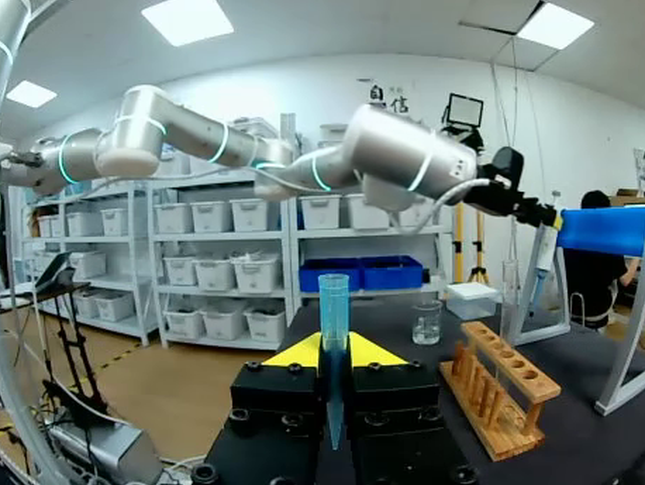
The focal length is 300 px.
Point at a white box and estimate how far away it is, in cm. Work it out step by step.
Pixel: (323, 207)
Endpoints: (303, 212), (338, 212)
Apparent size = 338 - 303 = 35 px
Physical size: about 24.6 cm
Depth = focal length * physical size / apparent size = 300 * 24.6 / 35 = 210.9 cm
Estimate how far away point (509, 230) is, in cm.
247.5
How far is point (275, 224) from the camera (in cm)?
221.5
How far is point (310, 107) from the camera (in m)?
2.565
